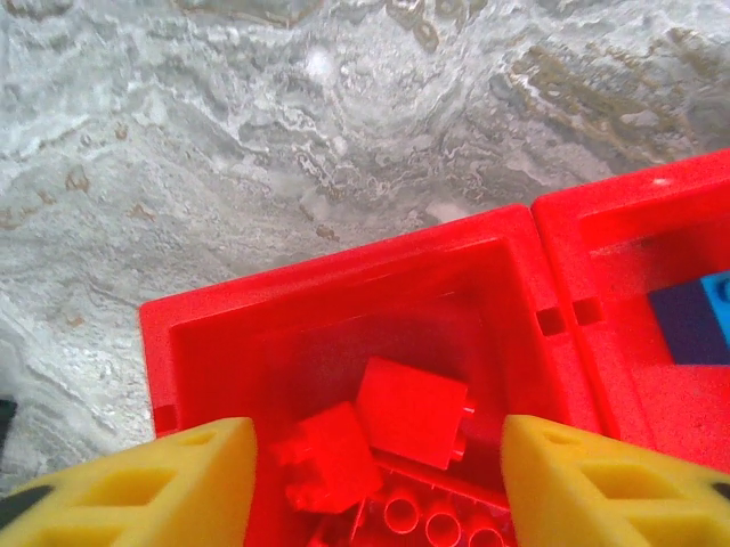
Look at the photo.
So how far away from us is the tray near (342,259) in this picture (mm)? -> roughly 131 millimeters
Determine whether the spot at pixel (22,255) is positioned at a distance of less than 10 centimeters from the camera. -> no
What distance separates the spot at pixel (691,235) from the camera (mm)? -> roughly 191 millimeters
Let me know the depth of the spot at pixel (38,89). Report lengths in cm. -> roughly 24.8 centimeters
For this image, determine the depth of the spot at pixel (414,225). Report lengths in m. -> roughly 0.210 meters
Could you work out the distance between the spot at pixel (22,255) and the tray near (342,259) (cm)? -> roughly 19.9 centimeters
